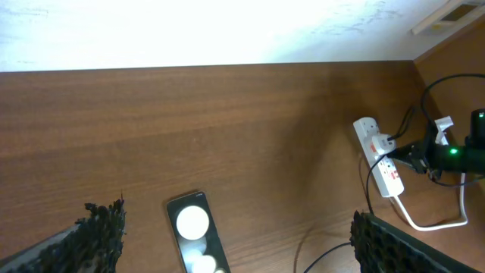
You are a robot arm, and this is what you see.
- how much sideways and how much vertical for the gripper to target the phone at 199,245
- 3 inches left, then 11 inches down
